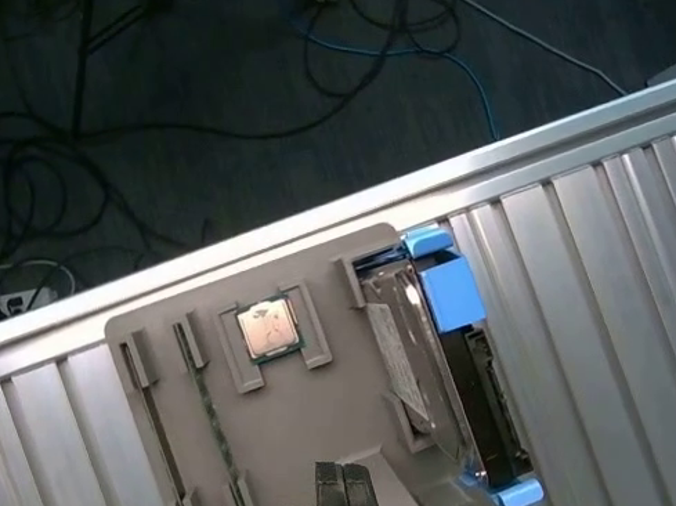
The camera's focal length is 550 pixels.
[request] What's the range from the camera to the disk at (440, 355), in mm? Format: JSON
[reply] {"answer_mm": 225}
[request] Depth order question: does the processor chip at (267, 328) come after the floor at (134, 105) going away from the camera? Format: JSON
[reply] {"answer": false}
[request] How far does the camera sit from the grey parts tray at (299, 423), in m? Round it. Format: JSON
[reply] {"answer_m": 0.36}
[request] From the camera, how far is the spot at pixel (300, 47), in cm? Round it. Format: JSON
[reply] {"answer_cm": 120}
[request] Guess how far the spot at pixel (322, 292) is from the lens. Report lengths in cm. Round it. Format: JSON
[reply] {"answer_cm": 36}
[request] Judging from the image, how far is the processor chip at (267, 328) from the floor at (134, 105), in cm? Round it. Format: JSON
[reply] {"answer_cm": 97}
